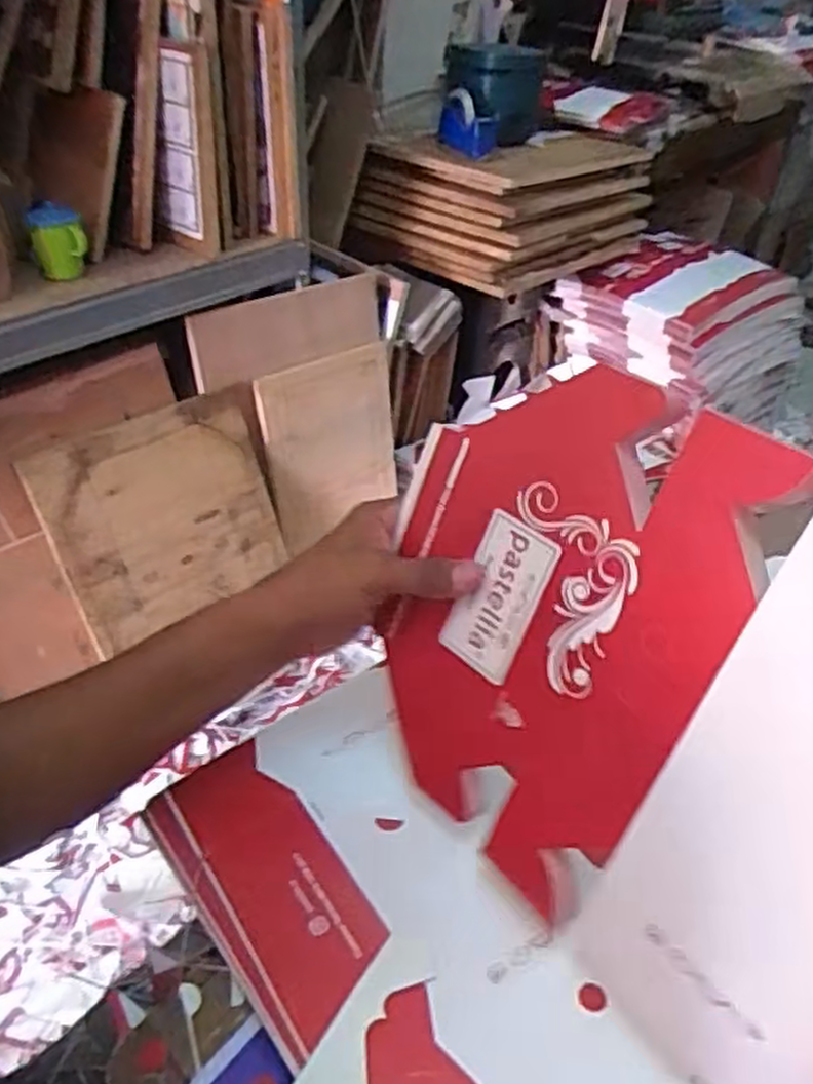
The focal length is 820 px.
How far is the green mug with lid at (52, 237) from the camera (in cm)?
129.8
